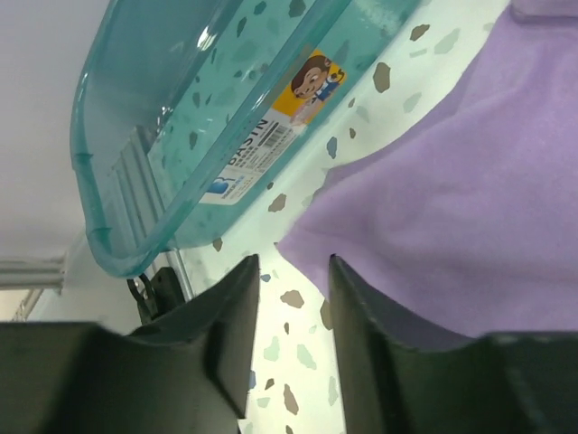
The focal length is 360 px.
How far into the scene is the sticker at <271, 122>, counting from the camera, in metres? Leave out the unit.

0.215

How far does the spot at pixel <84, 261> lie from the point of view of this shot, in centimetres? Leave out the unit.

52.6

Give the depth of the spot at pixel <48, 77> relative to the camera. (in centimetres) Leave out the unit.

35.3

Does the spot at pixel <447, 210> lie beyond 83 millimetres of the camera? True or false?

true

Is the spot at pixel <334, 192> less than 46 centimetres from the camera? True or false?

true

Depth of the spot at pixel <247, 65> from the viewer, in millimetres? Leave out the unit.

323

